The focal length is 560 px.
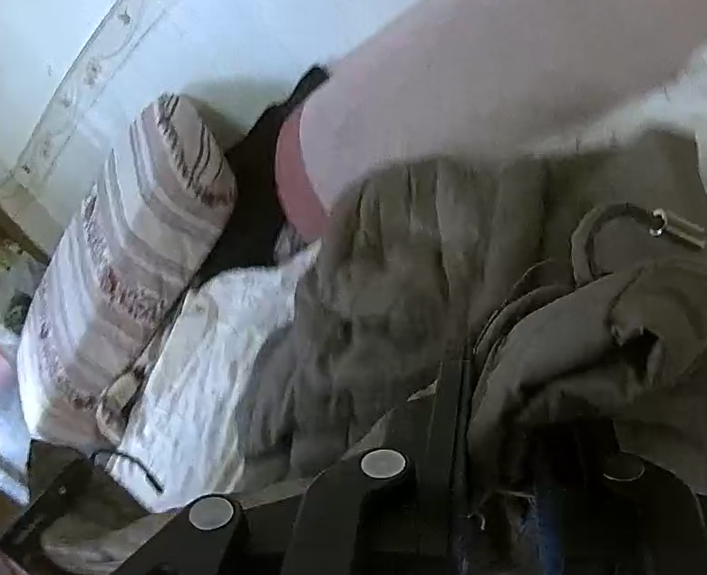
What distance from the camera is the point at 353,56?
86.0cm

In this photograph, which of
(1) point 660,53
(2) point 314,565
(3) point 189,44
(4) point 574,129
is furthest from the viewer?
(3) point 189,44

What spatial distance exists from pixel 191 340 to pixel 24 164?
0.851m

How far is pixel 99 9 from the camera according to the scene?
990 millimetres

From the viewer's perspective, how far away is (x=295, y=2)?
896mm

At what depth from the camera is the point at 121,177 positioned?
96.8 centimetres

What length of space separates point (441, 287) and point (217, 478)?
40.9 cm

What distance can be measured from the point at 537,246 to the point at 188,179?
63.3cm

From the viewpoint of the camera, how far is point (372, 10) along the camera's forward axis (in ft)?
2.867

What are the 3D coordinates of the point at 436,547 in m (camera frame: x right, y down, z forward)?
(0.009, 0.035, 0.068)

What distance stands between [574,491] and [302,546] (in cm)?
3.8

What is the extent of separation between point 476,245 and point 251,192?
603mm

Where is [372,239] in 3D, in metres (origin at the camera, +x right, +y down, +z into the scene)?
(0.018, -0.043, 0.514)

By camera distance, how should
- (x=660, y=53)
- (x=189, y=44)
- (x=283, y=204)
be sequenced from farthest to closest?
(x=189, y=44), (x=283, y=204), (x=660, y=53)

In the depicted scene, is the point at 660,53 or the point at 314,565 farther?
the point at 660,53

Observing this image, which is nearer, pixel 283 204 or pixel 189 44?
pixel 283 204

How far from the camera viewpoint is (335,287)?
1.668 feet

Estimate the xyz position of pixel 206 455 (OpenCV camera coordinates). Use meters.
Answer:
(-0.206, 0.226, 0.719)

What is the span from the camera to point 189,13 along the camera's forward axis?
955mm

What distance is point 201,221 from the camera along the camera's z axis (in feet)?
2.975

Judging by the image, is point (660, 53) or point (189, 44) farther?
point (189, 44)

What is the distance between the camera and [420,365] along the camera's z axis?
16.06 inches

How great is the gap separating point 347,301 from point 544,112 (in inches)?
13.04
